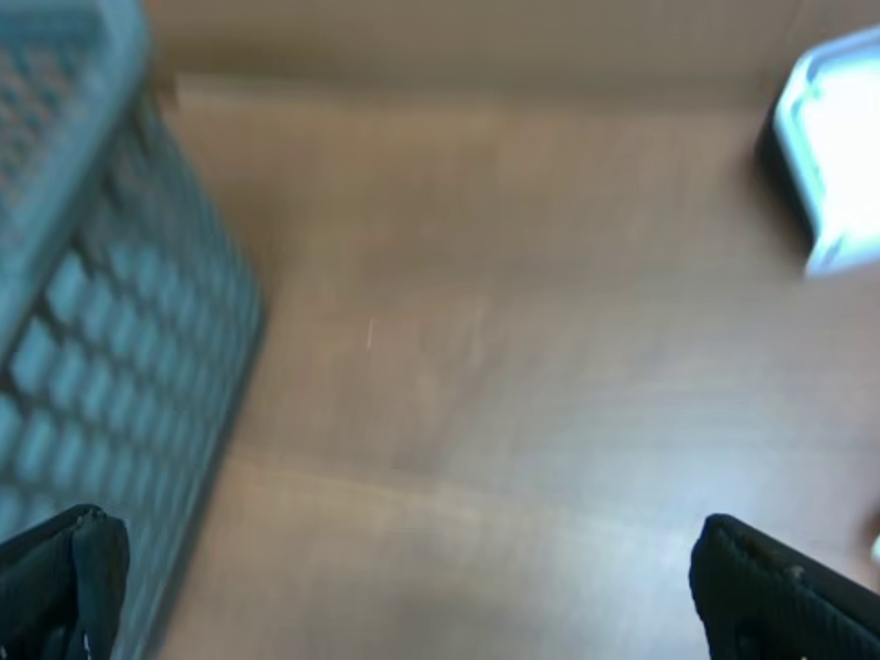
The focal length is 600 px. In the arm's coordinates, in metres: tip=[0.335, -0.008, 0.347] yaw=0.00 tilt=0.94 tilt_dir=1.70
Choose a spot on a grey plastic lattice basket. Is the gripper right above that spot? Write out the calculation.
Grey plastic lattice basket: at (37, 294)
Going straight down, the gripper lands at: (489, 613)
Error right in the picture ~ -0.179 m
Error up in the picture ~ 0.118 m
Picture right, in the arm's axes = (cos(yaw), sin(yaw)) = (cos(0.00), sin(0.00)) = (1.000, 0.000)
Picture up, in the arm's axes = (-sin(yaw), cos(yaw)) = (0.000, 1.000)
Move = error right * picture right + error up * picture up = -0.179 * (1.000, 0.000) + 0.118 * (0.000, 1.000) = (-0.179, 0.118) m
New position = tip + move = (0.335, -0.008) + (-0.179, 0.118) = (0.156, 0.110) m
Distance to move = sqrt((-0.179)**2 + 0.118**2) = 0.214 m
Lined up (within 0.02 m)? 0.214 >= 0.02, so no
